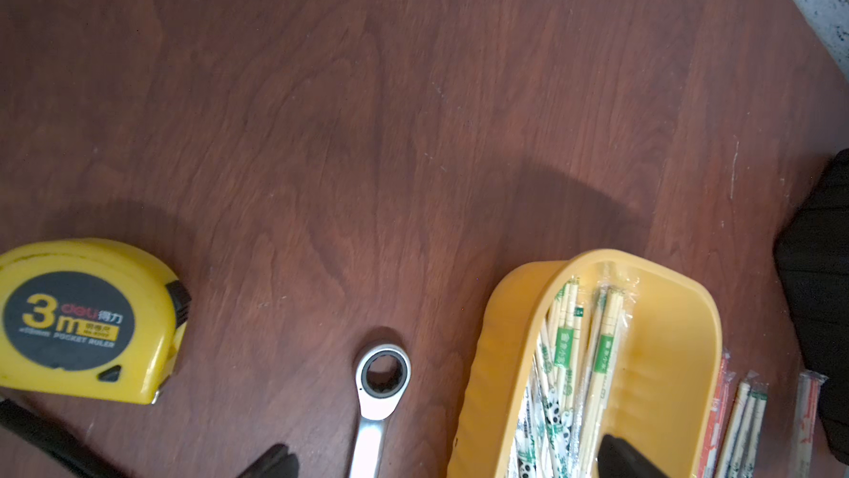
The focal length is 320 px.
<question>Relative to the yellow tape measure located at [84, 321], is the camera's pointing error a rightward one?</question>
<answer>Yes</answer>
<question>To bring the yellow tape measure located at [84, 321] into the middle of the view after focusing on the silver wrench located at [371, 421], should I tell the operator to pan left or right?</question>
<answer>Left</answer>
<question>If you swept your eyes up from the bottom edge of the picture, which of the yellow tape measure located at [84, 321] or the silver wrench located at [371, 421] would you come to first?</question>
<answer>The silver wrench</answer>
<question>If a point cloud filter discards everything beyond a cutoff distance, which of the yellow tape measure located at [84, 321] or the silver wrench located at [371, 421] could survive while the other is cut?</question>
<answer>The yellow tape measure</answer>
